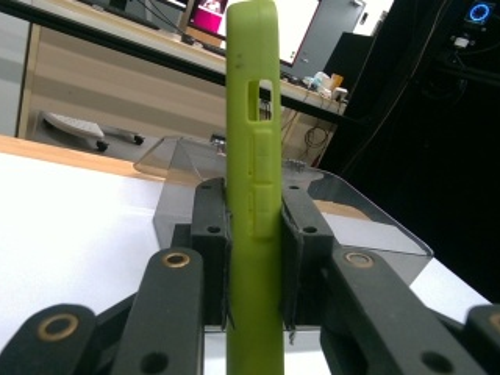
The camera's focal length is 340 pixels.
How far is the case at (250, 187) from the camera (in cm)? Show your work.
Real size: about 1.4 cm
Endpoints: (227, 187), (280, 187)
Size in pixels = 280 - 227 = 53 px
Distance from the camera = focal length * real size / size in pixels = 340 * 1.4 / 53 = 9.0 cm
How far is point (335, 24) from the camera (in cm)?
430.1
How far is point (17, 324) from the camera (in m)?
0.216
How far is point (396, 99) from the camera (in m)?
1.346
